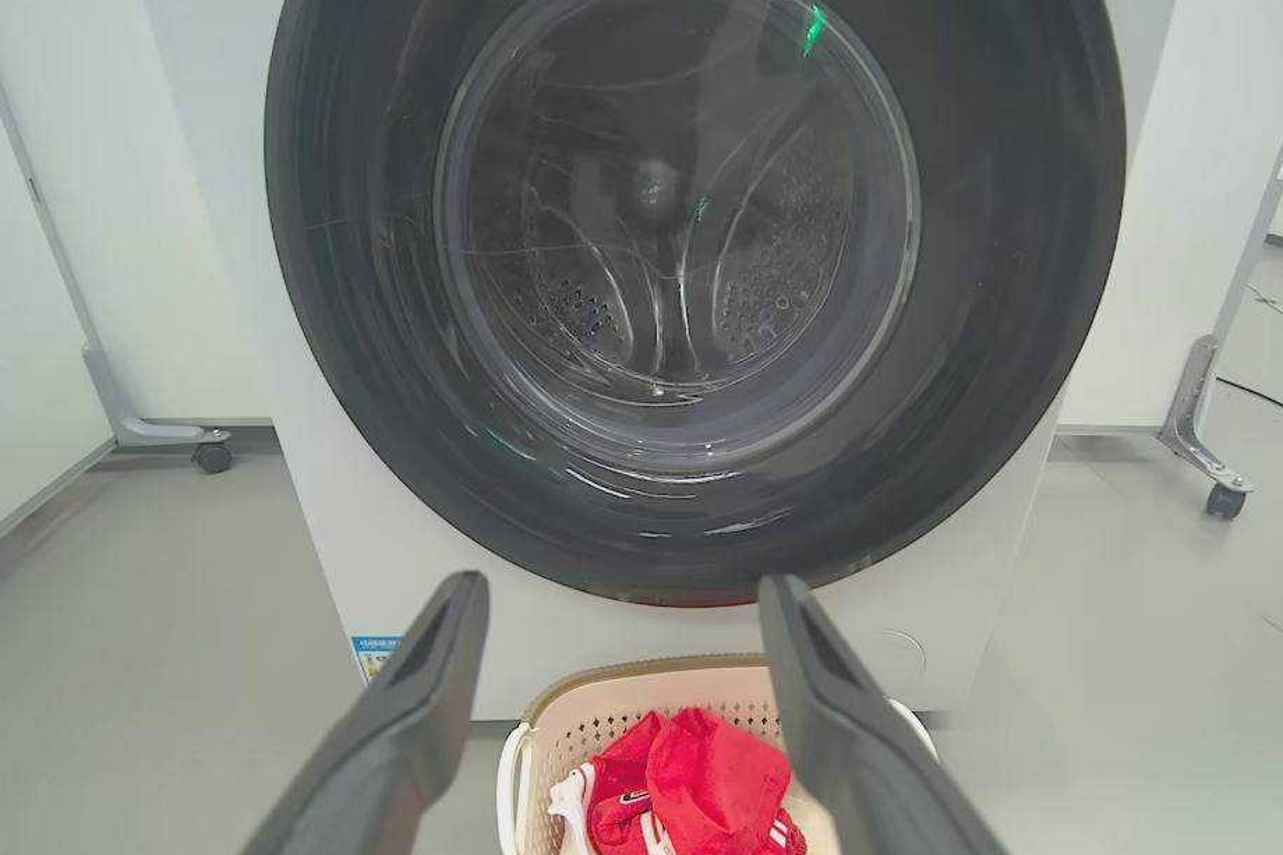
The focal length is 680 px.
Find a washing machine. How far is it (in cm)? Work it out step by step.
Location: (665, 244)
Edges: (255, 355), (1075, 355)
Size in the image = 1075 - 255 = 820 px
Actual size ≈ 51.4 cm
Depth = focal length · actual size / size in the image = 680 · 51.4 / 820 = 42.6 cm
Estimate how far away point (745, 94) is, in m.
0.400
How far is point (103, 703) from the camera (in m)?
0.714
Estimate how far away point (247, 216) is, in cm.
41.7
